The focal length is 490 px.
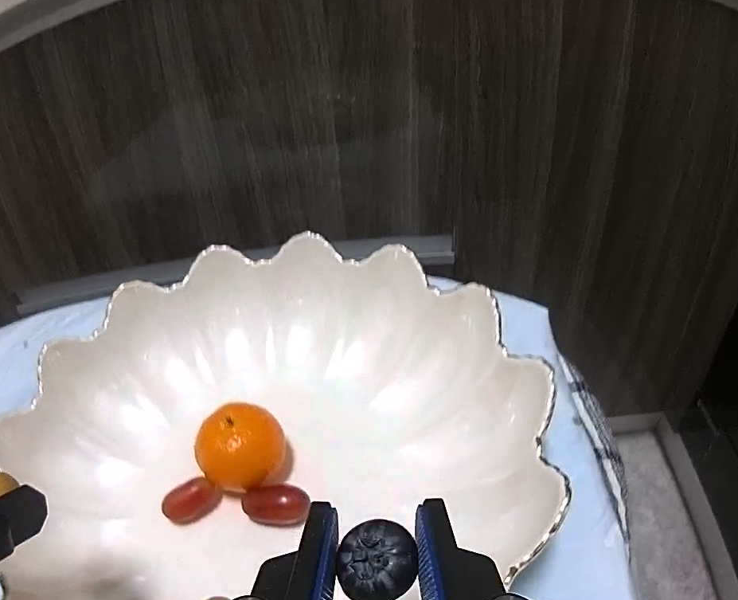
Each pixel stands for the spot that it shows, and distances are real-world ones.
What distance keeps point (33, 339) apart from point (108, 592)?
0.916ft

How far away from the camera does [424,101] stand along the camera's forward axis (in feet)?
1.460

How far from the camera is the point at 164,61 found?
40.3 cm

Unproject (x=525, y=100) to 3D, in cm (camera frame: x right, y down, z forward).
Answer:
(15.0, -20.2, 44.0)

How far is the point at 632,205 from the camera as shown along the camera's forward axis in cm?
50.4

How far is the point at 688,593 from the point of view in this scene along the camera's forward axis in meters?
0.544

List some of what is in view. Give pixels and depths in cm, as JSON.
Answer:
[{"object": "dark blueberry", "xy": [376, 561], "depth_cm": 9.8}, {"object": "mandarin", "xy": [240, 442], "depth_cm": 22.0}]

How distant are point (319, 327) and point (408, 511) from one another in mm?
127

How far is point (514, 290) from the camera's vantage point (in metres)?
0.579

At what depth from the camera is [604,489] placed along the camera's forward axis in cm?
21.3

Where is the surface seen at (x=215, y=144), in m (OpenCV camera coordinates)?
(-0.152, -0.160, 0.461)

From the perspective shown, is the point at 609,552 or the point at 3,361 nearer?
the point at 609,552

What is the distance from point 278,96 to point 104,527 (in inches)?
15.29

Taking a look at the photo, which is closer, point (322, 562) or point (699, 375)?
point (322, 562)

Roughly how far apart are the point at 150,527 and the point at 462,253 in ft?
1.414

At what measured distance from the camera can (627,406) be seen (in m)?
0.720

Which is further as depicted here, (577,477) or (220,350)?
(220,350)

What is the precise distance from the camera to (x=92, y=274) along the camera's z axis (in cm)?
53.9
